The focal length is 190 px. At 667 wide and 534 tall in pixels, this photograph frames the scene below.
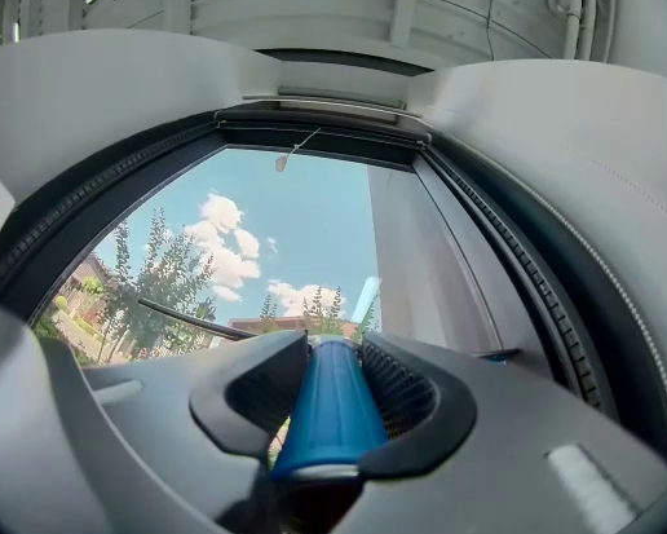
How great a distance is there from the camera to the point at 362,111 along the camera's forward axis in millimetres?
940

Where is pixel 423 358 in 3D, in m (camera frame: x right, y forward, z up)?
(0.037, 0.076, -0.039)

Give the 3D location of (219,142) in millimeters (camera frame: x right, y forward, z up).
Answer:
(-374, 497, 388)

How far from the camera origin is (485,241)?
9.24 inches

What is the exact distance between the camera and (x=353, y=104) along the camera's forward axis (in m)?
0.580

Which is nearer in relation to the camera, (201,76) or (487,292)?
(487,292)

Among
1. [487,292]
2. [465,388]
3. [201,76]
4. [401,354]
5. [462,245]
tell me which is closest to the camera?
[465,388]

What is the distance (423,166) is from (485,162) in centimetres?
19.5

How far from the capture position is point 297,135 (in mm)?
484

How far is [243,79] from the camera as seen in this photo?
1.730ft

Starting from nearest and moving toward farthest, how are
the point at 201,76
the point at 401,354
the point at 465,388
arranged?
the point at 465,388 < the point at 401,354 < the point at 201,76

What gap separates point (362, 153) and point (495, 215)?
435mm

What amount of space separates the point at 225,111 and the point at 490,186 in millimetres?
746

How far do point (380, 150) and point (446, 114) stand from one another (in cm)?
25.6

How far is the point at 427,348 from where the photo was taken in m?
0.084

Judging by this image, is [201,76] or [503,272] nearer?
[503,272]

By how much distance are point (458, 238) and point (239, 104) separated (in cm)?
88.8

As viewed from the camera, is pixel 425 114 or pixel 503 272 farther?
pixel 425 114

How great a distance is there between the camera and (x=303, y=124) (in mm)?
461

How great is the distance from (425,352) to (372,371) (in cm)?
3.6

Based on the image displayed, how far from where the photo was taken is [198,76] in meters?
0.335

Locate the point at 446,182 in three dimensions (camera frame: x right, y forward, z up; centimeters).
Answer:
(23.7, 34.7, 17.0)

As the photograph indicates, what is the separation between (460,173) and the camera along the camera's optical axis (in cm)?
31.9
